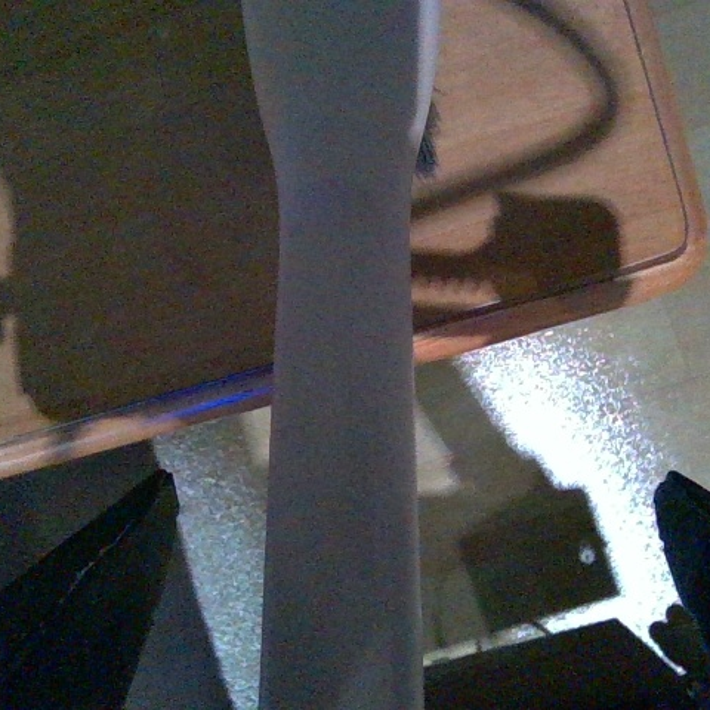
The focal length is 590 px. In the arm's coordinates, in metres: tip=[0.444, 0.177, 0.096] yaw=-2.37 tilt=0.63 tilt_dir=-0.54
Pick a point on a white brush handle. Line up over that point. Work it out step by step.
White brush handle: at (337, 372)
Spot straight below the gripper: (410, 494)
Gap right in the image ~ -0.012 m
Gap up in the image ~ 0.020 m
Image right, in the arm's axes = (cos(yaw), sin(yaw)) = (cos(-2.37), sin(-2.37)) = (-0.717, -0.697)
Image up, in the arm's axes = (-sin(yaw), cos(yaw)) = (0.697, -0.717)
Move = gap right * image right + gap up * image up = -0.012 * (-0.717, -0.697) + 0.020 * (0.697, -0.717) = (0.023, -0.006) m
Target = tip + move = (0.444, 0.177) + (0.023, -0.006) = (0.467, 0.171) m
Distance to move = sqrt(0.023**2 + (-0.006)**2) = 0.024 m
Already lined up (within 0.02 m)? 0.024 >= 0.02, so no
